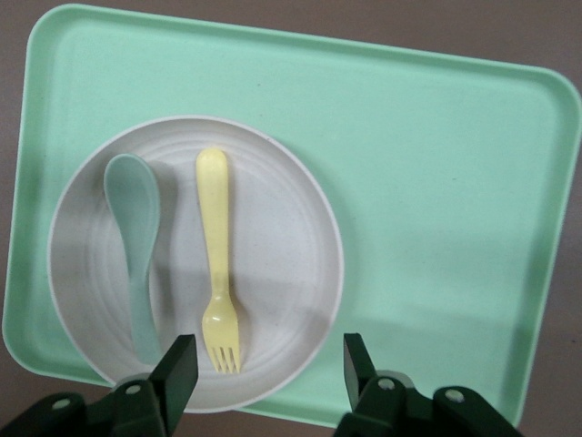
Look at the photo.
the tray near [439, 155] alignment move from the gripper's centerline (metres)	right by 0.113, up by 0.095
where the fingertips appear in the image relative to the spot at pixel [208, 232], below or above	below
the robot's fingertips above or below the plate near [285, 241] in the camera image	below
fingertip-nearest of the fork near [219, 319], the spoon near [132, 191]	fork
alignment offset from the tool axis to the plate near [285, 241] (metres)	right by 0.007, up by 0.034
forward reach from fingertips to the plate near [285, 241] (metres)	0.090
